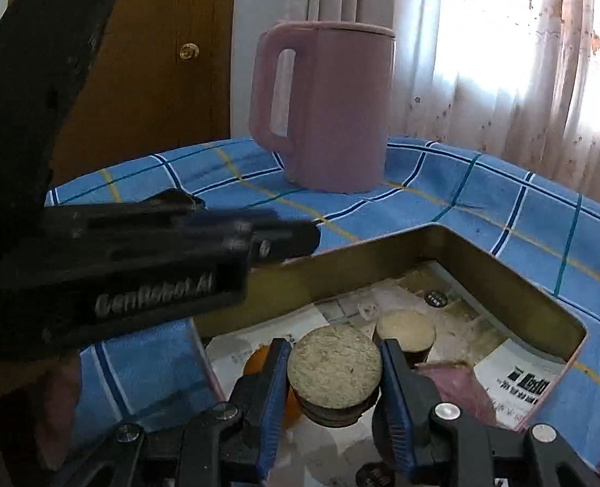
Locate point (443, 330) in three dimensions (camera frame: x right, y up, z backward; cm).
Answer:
(9.8, -6.0, -20.6)

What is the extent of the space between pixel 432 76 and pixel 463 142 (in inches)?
12.10

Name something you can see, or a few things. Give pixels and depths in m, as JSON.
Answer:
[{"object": "pinkish wrapper", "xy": [454, 385], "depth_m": 0.101}]

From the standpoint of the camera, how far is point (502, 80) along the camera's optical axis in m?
0.972

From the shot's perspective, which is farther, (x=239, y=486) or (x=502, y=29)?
(x=502, y=29)

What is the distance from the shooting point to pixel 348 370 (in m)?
0.103

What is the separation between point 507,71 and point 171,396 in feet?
4.570

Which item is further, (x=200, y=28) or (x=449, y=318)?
(x=200, y=28)

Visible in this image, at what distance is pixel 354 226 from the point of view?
1.074ft

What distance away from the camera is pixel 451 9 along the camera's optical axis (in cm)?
80.8

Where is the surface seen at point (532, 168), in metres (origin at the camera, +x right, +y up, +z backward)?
(0.957, 0.333, -1.104)

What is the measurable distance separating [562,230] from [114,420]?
44.8 centimetres

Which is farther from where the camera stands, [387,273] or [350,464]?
[387,273]

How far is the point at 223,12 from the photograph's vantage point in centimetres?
82.7

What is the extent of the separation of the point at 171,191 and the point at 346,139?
0.220 metres

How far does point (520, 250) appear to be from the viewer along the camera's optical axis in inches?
11.69

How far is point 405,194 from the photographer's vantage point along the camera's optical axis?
405 mm

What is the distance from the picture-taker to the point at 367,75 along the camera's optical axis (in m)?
0.342
